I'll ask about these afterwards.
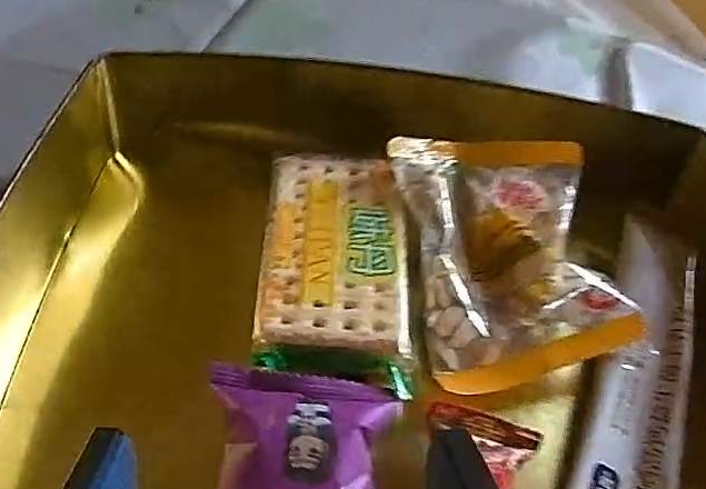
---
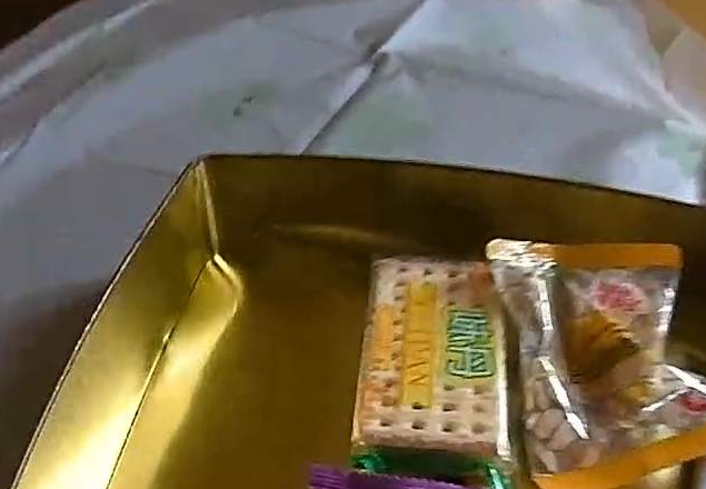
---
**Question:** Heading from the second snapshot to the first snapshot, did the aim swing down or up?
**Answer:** down

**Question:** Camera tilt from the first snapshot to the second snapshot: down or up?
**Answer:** up

